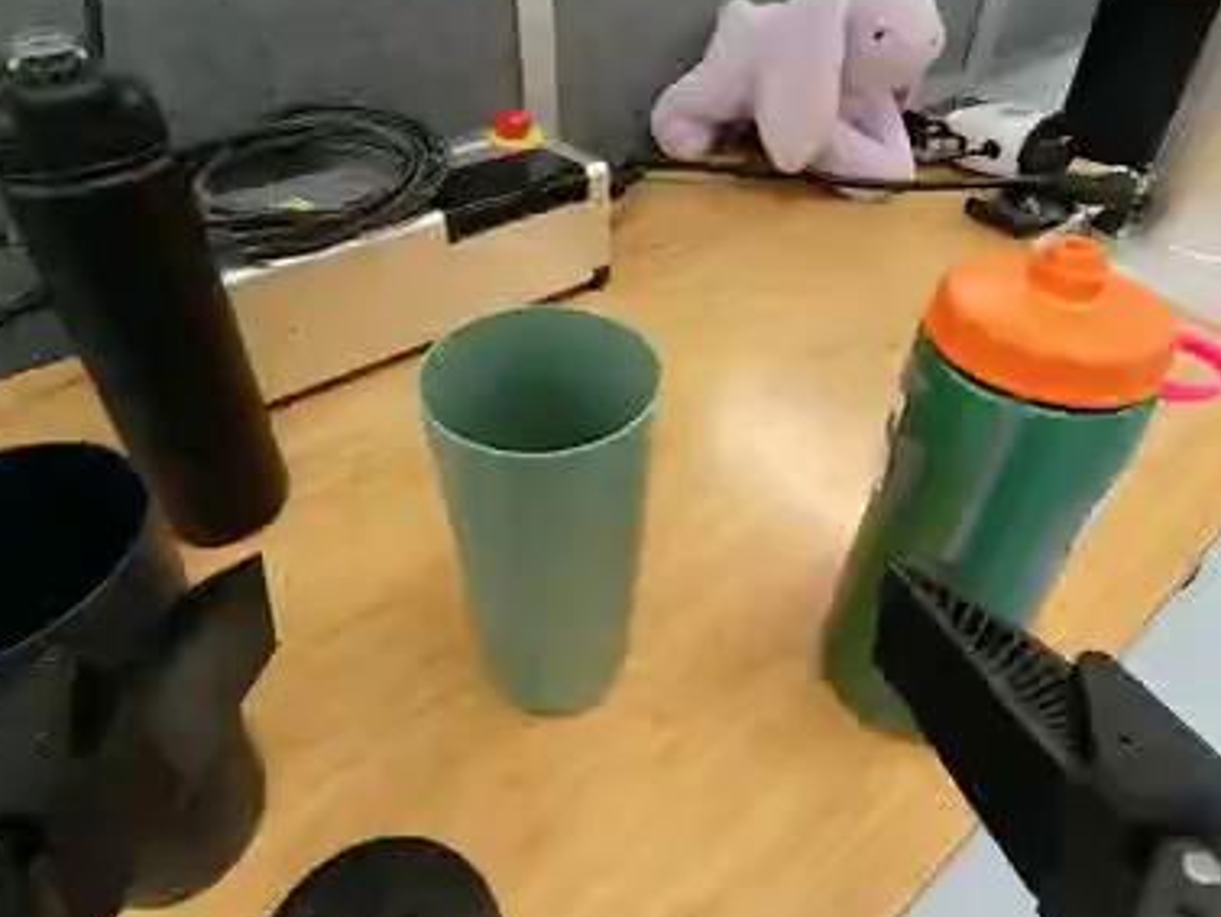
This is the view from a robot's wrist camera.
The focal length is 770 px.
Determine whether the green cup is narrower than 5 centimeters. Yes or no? no
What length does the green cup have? 17.3 centimeters
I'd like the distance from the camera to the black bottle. 30.1 centimeters
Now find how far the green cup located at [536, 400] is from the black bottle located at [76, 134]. 20.9 centimeters
